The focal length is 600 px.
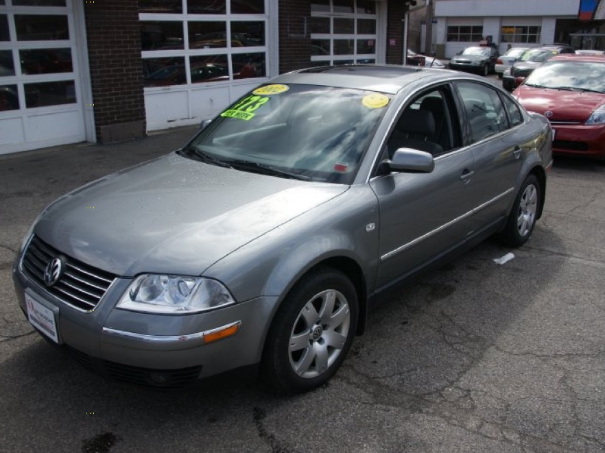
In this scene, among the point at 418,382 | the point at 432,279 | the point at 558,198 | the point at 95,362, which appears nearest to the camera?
the point at 95,362

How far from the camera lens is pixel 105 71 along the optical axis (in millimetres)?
9177

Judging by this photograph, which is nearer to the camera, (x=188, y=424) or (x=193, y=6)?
(x=188, y=424)

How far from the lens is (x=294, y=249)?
9.67 feet

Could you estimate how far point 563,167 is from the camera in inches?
350

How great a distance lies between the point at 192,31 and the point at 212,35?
505mm

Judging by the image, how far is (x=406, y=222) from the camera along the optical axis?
3.73 metres

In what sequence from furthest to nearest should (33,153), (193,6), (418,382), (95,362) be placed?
(193,6) → (33,153) → (418,382) → (95,362)

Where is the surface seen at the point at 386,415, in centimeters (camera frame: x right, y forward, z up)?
(42, 305, -96)

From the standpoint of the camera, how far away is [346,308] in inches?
130

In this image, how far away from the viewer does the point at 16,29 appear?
826 centimetres

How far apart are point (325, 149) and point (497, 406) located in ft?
5.73

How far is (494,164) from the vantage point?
4629mm

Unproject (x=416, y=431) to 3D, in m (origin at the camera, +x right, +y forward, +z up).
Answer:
(0.55, 2.93, -1.00)

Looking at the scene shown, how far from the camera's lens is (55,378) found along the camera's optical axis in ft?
10.8

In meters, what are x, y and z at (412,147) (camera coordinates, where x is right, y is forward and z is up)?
(0.74, 4.05, 0.53)

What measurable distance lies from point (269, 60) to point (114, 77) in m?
3.79

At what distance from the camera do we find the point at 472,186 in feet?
14.4

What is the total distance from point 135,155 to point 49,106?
5.04 ft

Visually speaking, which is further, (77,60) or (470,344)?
(77,60)

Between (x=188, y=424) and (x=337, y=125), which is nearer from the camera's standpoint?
(x=188, y=424)

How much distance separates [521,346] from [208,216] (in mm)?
2129

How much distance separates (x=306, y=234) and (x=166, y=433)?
1177 mm
